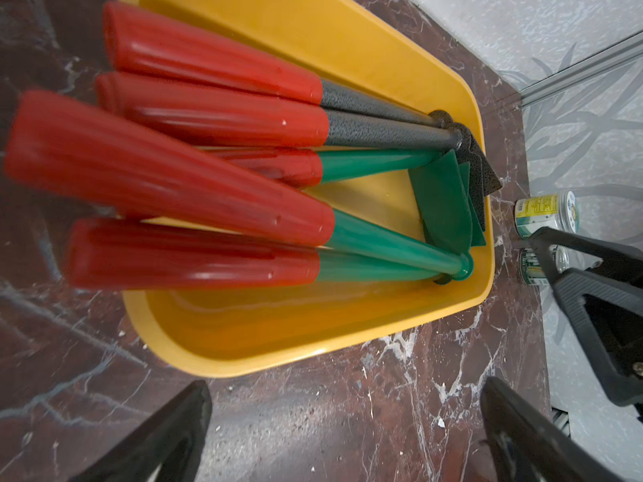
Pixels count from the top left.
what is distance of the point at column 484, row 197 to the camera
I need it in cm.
about 30.5 cm
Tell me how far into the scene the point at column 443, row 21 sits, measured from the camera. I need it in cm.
about 46.4 cm
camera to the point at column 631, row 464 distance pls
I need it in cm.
about 50.3 cm
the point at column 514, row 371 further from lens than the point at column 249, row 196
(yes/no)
yes
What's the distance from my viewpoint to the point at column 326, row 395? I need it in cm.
about 25.5 cm
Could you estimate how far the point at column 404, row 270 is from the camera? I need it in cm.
about 22.8 cm
